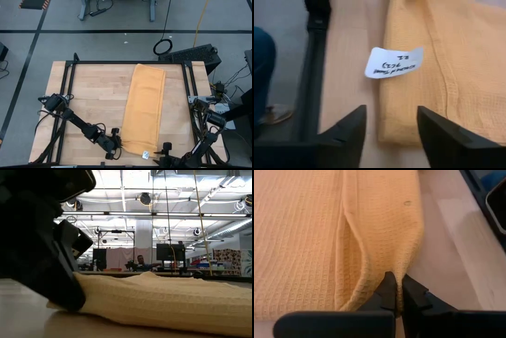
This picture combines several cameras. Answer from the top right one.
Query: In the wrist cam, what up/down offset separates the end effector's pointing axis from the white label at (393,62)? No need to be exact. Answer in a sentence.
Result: The up/down move of the end effector in its own frame that lines it up with the white label at (393,62) is 1 inch up.
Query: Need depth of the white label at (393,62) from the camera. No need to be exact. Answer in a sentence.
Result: As far as I can tell, the white label at (393,62) is 6 inches from the camera.
